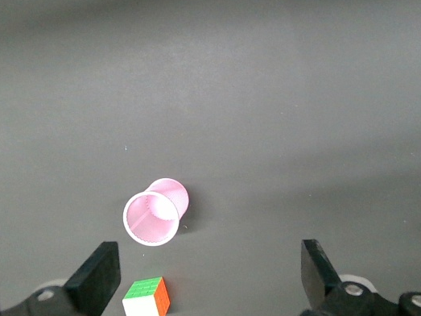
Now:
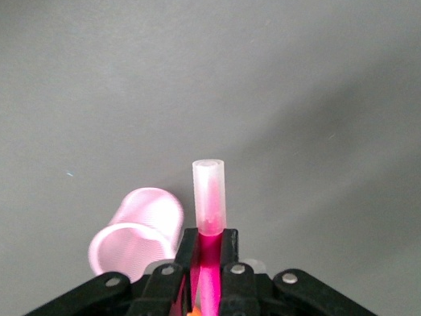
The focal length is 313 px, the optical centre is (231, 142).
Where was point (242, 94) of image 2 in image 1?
[262, 143]
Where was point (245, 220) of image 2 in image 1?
[230, 230]
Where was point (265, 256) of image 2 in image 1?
[232, 263]
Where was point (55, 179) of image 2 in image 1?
[114, 148]
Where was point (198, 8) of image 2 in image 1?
[256, 80]
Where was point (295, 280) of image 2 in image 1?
on the gripper
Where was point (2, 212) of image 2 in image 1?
[67, 156]
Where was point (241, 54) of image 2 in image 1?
[272, 118]
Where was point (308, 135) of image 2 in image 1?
[295, 186]
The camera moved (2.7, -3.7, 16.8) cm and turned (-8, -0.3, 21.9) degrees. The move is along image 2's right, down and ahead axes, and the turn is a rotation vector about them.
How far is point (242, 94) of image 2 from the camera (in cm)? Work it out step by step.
Same point in image 1: (262, 143)
Lens distortion: small
Corrected for the turn = (262, 143) rotated by (8, 0.3, -21.9) degrees = (254, 88)
Shift in x = 254 - 242 = 12 px
Pixels from centre = 254 - 231 = 23 px
Depth = (focal length × move right - pixels from centre × move ahead) / shift = (313 × 2.7 - 23 × 16.8) / 12 = (845.1 - 386.4) / 12 = 458.7 / 12 = 38.2 cm
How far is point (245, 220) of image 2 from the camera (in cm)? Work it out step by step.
Same point in image 1: (230, 230)
Lens distortion: small
Corrected for the turn = (230, 230) rotated by (8, 0.3, -21.9) degrees = (255, 179)
Shift in y = 179 - 220 = -41 px
Pixels from centre = 179 - 142 = 37 px
Depth = (focal length × move down - pixels from centre × move ahead) / shift = (313 × (-3.7) - 37 × 16.8) / (-41) = (-1158.1 - 621.6) / (-41) = -1779.7 / (-41) = 43.4 cm
